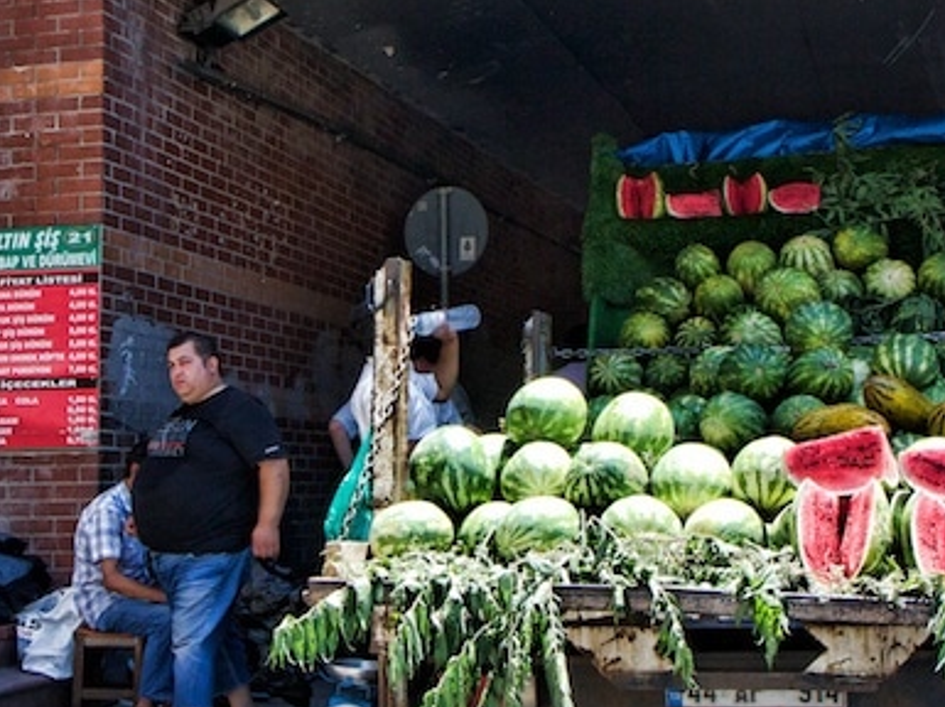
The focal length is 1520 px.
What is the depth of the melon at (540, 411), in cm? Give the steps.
Edges: (505, 410), (589, 410)
Real size ~ 33.7 cm
Apparent size = 589 - 505 = 84 px
Distance = focal length * real size / apparent size = 1520 * 33.7 / 84 = 609.8 cm
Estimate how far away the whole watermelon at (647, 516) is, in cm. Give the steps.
Edges: (600, 522), (683, 523)
Real size ~ 29.1 cm
Apparent size = sqrt((683 - 600)**2 + (523 - 522)**2) = 83 px
Distance = focal length * real size / apparent size = 1520 * 29.1 / 83 = 532.9 cm
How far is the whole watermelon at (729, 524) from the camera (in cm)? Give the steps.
Edges: (684, 521), (766, 537)
Real size ~ 28.8 cm
Apparent size = sqrt((766 - 684)**2 + (537 - 521)**2) = 84 px
Distance = focal length * real size / apparent size = 1520 * 28.8 / 84 = 521.1 cm
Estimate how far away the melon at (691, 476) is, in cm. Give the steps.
Edges: (649, 480), (732, 480)
Real size ~ 30.6 cm
Apparent size = 732 - 649 = 83 px
Distance = focal length * real size / apparent size = 1520 * 30.6 / 83 = 560.4 cm
